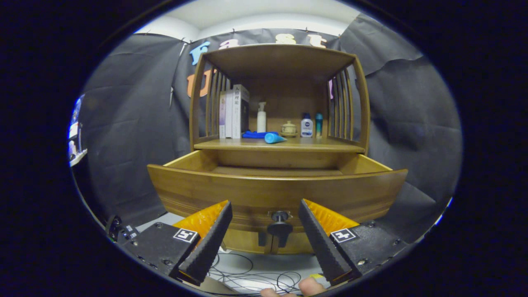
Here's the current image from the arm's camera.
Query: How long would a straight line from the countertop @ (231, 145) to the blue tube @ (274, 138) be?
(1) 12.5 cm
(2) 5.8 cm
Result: (1) 12.5 cm
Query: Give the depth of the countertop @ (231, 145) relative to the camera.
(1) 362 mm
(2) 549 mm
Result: (1) 362 mm
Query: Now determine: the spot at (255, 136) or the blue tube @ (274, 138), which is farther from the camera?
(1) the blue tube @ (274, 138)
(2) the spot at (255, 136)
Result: (2) the spot at (255, 136)
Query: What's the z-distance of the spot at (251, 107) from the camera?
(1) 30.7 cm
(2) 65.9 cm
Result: (2) 65.9 cm
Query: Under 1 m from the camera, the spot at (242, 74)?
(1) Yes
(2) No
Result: (1) Yes
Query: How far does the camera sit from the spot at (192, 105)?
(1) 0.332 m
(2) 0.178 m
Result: (1) 0.332 m
